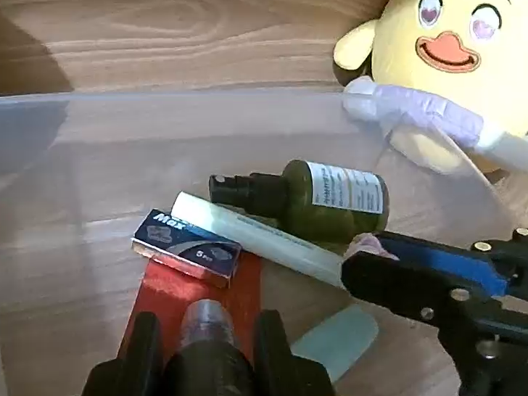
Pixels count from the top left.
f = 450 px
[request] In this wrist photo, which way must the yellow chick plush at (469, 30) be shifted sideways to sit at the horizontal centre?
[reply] left
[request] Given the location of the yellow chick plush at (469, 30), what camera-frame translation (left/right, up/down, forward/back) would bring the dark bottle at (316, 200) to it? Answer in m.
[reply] right: 0.125 m; up: 0.119 m; forward: 0.033 m
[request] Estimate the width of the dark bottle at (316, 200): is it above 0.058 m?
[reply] no
